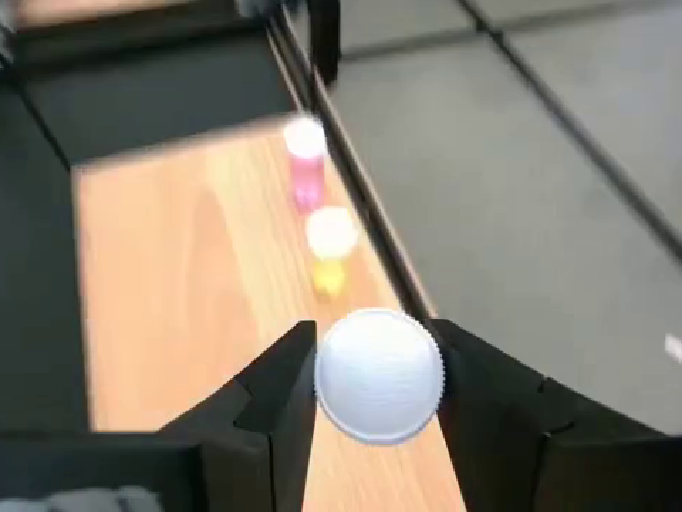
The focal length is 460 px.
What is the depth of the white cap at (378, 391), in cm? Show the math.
Real span ≈ 2.6 cm
Opposite edges: (378, 309), (378, 443)
Apparent span = 443 − 309 = 134 px
Distance = focal length × real span / apparent span = 460 × 2.6 / 134 = 8.9 cm
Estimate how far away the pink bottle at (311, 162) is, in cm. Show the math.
Real span ≈ 2.3 cm
Opposite edges: (290, 166), (324, 161)
Apparent span = √((324 − 290)² + (166 − 161)²) = 34 px
Distance = focal length × real span / apparent span = 460 × 2.3 / 34 = 31.1 cm
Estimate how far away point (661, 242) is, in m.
1.433
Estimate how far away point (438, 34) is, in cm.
202.2
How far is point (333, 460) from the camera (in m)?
0.254
